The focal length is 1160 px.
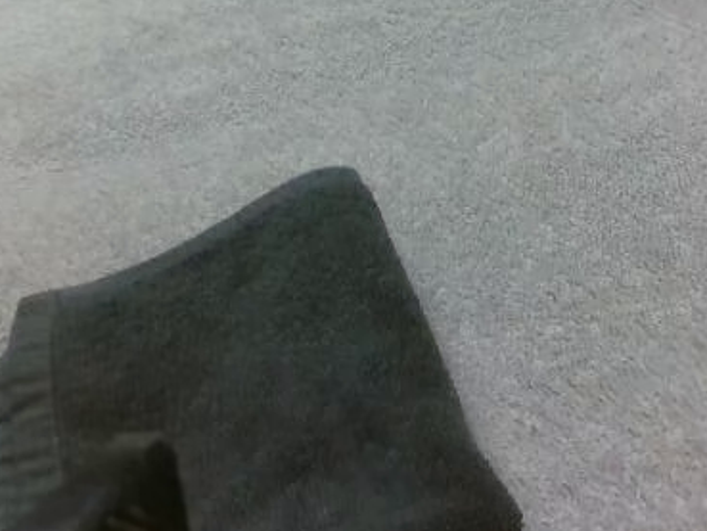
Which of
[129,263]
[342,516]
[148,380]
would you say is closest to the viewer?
[342,516]

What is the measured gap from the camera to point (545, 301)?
405 millimetres

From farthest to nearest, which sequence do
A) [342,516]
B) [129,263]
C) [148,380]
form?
[129,263], [148,380], [342,516]

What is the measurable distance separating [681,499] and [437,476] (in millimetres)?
73

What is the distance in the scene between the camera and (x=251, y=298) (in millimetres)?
409

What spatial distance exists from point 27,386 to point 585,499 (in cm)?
18.6

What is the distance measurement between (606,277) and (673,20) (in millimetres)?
145

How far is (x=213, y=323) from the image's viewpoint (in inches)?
16.05

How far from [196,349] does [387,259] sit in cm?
7.1

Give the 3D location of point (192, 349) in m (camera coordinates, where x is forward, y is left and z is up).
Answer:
(0.403, 0.054, -0.028)

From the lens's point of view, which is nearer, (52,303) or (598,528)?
(598,528)

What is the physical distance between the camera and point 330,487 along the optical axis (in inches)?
13.87

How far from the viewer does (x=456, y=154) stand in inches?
18.27

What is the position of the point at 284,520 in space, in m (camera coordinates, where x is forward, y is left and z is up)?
(0.350, 0.020, -0.074)

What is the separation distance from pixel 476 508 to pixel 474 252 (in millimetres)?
118

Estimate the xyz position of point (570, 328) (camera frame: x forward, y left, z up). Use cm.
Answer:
(39.6, -7.4, -2.2)

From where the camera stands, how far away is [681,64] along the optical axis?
470 mm

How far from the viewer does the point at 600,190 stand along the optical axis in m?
0.43

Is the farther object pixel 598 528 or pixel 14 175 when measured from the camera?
pixel 14 175

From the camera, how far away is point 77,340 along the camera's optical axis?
0.41 metres

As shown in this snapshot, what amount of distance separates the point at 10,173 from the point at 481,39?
0.21 metres

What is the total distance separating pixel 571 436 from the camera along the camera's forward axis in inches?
14.48
